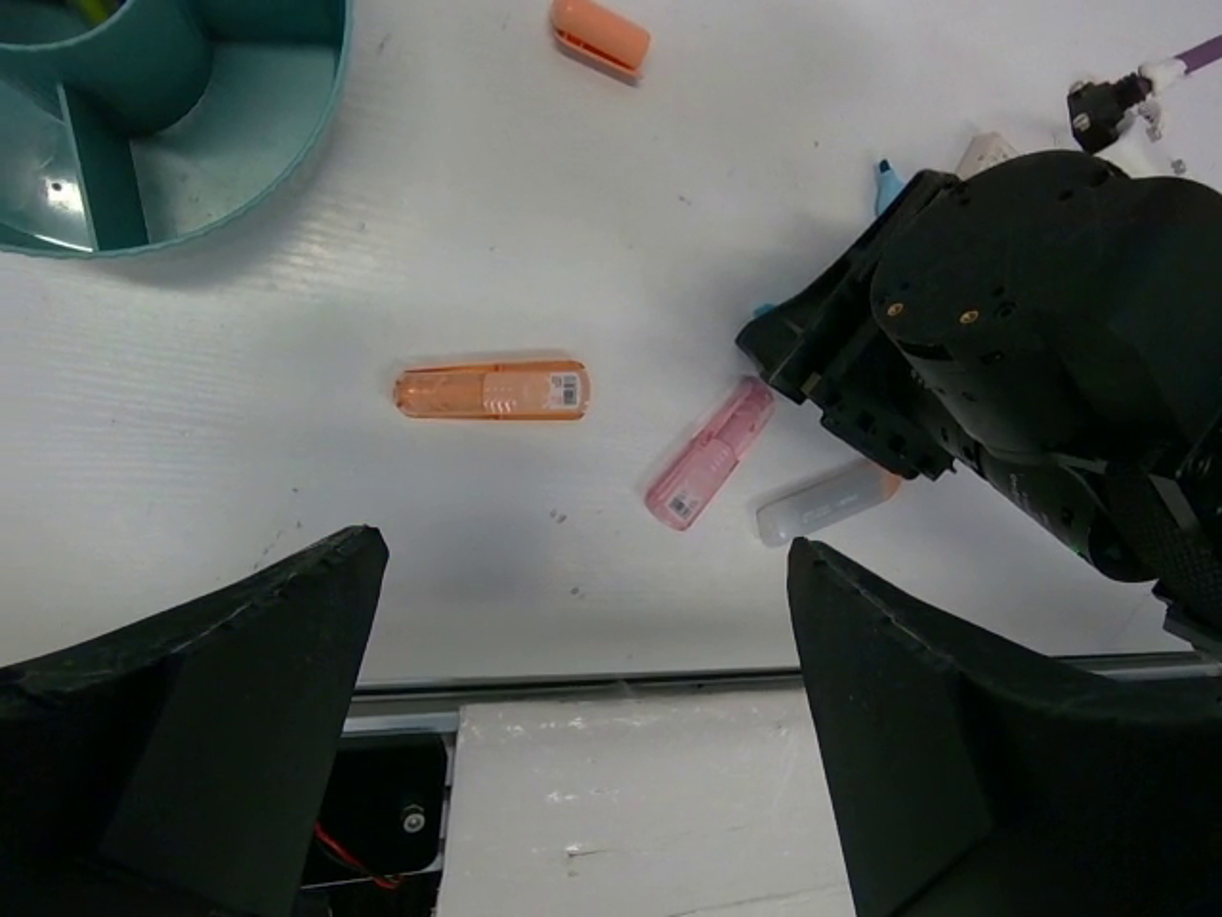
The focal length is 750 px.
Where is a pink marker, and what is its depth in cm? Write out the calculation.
Pixel: (705, 455)
Endpoints: (693, 435), (733, 471)
Size in pixels = sqrt((733 - 693)^2 + (471 - 435)^2) = 54 px
Actual size ≈ 2.7 cm
Distance from the camera = focal length * actual size / size in pixels = 750 * 2.7 / 54 = 37.5 cm
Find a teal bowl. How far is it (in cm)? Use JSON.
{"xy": [231, 155], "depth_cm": 26.2}
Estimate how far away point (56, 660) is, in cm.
8.2
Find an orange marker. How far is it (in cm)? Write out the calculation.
Pixel: (489, 388)
Endpoints: (394, 389), (589, 389)
Size in pixels = 589 - 394 = 195 px
Actual size ≈ 8.5 cm
Distance from the camera = focal length * actual size / size in pixels = 750 * 8.5 / 195 = 32.7 cm
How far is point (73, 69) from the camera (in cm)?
17.9
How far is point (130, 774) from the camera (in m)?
0.074
